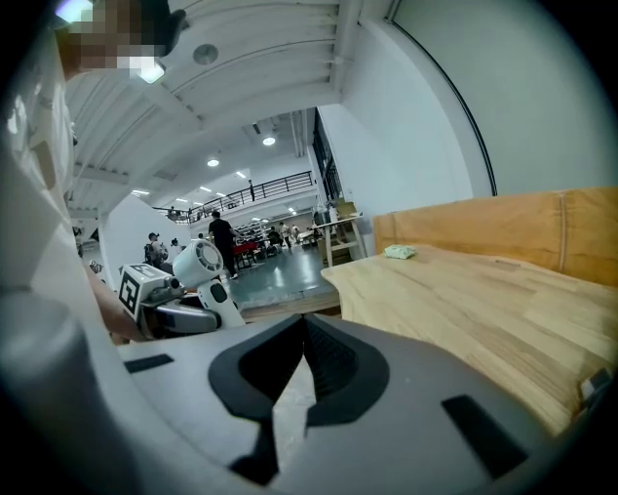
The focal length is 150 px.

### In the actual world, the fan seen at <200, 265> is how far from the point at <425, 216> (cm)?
119.4

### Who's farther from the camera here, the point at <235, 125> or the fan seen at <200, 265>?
point at <235, 125>

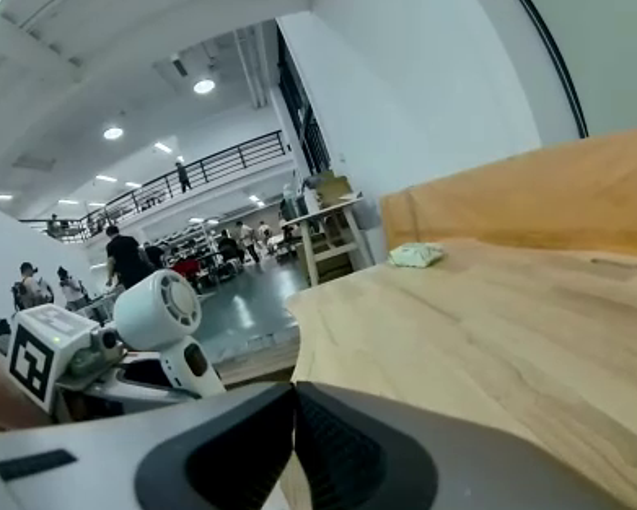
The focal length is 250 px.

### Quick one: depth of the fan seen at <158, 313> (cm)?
15.8

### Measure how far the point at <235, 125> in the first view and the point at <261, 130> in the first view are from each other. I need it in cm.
360.9

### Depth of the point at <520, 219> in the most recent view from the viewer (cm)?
65.3

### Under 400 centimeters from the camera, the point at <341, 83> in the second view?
yes

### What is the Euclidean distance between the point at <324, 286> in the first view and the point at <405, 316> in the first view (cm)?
162.5

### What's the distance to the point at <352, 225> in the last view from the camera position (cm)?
176.1

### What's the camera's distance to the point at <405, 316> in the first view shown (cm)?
35.1

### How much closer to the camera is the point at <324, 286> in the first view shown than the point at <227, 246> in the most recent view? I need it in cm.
264.7

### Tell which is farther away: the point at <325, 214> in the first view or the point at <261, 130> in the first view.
point at <261, 130> in the first view

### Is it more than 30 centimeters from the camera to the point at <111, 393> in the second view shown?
no

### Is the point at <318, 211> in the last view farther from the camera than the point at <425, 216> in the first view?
yes

